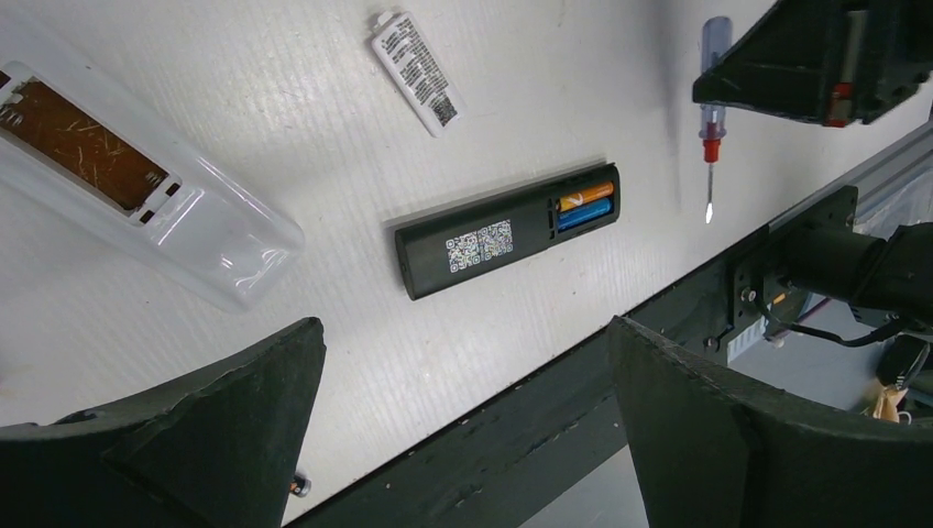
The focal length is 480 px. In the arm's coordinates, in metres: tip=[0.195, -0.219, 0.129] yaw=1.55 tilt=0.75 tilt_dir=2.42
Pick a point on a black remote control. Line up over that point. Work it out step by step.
Black remote control: pixel (500, 235)
Going straight down, the gripper lands at: (357, 245)
Gap right in the image ≈ 0.075 m
Gap up in the image ≈ 0.000 m
Image right, in the arm's axes = (cos(yaw), sin(yaw)) = (cos(1.55), sin(1.55)) = (0.021, 1.000)
Image up, in the arm's axes = (-sin(yaw), cos(yaw)) = (-1.000, 0.021)
Move = gap right · image right + gap up · image up = 0.075 · (0.021, 1.000) + 0.000 · (-1.000, 0.021) = (0.002, 0.075) m
Goal = tip + move = (0.195, -0.219) + (0.002, 0.075) = (0.197, -0.144) m
Length of the move = √(0.002² + 0.075²) = 0.075 m
Already lined up (within 0.02 m)? 0.075 ≥ 0.02, so no
